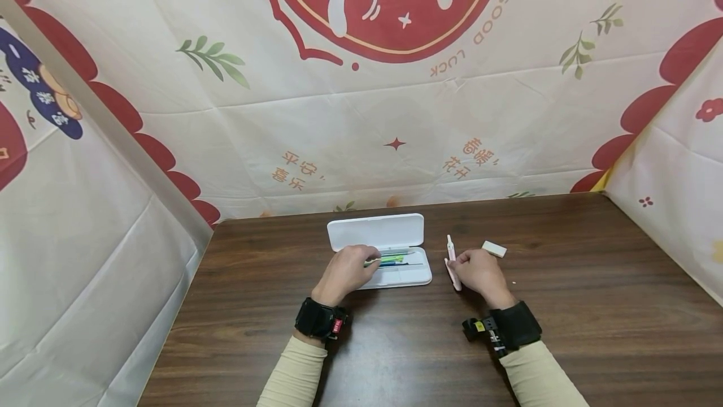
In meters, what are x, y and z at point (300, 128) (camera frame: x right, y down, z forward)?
(-0.094, -0.155, 0.503)

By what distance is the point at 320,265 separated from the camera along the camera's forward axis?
60.6 centimetres

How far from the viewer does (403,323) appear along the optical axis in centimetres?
49.3

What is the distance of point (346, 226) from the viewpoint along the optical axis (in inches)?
22.18

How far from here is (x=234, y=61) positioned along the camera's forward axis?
0.408m

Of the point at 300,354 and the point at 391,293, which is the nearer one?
the point at 300,354

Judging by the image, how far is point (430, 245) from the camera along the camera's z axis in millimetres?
597

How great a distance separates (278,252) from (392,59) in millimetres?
500

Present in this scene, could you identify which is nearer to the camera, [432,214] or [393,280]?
[393,280]

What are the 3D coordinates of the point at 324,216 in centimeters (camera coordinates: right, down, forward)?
(-7.0, 3.8, 72.9)

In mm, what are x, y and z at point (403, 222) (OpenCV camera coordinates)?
(111, 44, 561)

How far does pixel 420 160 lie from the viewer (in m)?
0.579

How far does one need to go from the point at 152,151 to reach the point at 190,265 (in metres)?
0.307

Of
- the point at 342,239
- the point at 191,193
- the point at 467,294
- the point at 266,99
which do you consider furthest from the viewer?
the point at 191,193

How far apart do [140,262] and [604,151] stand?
3.212ft

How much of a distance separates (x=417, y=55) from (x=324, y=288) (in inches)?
16.85

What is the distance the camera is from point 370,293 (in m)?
0.542

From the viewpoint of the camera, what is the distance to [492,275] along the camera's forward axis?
43.2 centimetres

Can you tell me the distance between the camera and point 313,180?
0.612 meters

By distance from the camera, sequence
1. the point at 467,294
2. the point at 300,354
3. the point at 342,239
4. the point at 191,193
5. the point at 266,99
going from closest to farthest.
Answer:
1. the point at 300,354
2. the point at 266,99
3. the point at 467,294
4. the point at 342,239
5. the point at 191,193

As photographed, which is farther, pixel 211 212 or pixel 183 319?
pixel 211 212

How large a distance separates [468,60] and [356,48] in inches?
6.94

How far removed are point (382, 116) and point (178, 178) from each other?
1.606ft
